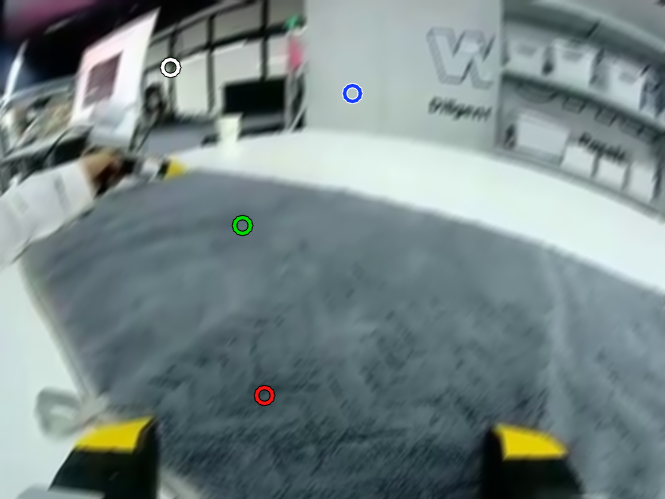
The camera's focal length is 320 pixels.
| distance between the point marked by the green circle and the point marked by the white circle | 572.3 cm |
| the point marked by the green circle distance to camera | 29.0 cm |
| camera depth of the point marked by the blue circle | 265.4 cm |
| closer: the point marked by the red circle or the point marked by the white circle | the point marked by the red circle |
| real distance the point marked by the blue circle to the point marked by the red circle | 293.8 cm |
